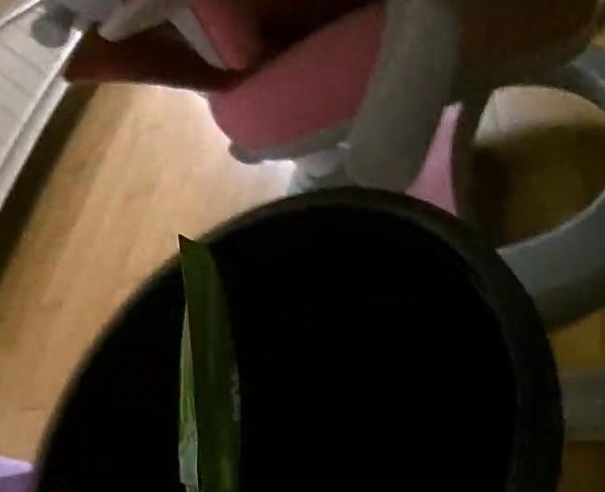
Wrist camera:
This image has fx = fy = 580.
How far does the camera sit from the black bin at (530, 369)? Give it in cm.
Close to 20.0 cm.
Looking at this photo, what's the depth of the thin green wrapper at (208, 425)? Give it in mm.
About 96 mm.
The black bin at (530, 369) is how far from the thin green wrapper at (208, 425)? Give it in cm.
Close to 14.5 cm.
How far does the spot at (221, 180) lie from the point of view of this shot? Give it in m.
1.381 m or so.
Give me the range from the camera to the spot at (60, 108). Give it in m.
Its depth is about 2.608 m.
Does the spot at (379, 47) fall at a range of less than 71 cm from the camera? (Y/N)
Y
